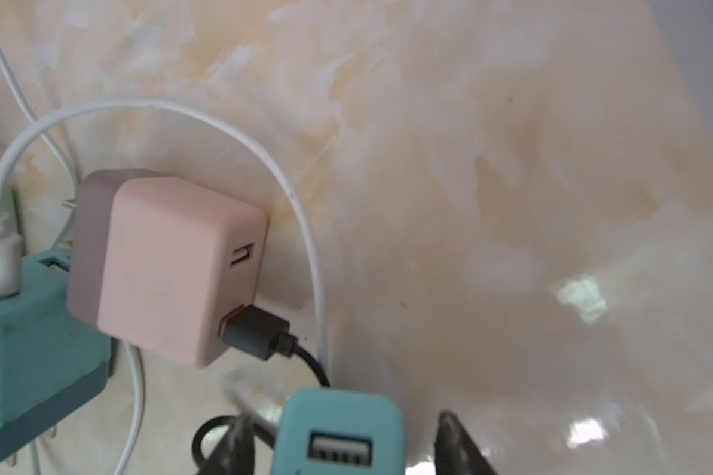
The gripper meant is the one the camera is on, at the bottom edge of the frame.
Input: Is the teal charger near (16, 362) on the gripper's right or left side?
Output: For the teal charger near (16, 362), it's left.
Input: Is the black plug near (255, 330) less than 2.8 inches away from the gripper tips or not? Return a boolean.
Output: true
